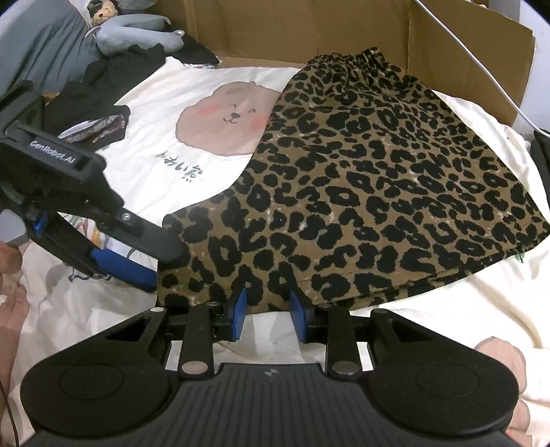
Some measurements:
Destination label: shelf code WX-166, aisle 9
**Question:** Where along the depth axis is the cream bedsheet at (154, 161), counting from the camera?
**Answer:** 32.0 cm

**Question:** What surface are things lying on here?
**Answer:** A bed with a white printed sheet

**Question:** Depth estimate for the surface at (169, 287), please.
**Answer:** 18.7 cm

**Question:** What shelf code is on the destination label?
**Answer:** WX-166

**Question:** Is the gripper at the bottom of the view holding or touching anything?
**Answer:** Its blue tips are at the near edge of the leopard-print fabric and seem to be touching it.

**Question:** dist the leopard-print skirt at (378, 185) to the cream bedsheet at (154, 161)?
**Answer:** 28.5 cm

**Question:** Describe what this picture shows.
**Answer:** A leopard-print garment is laid out on a white sheet with bear prints, with black gripper parts with blue tips reaching toward its near edge and left side.

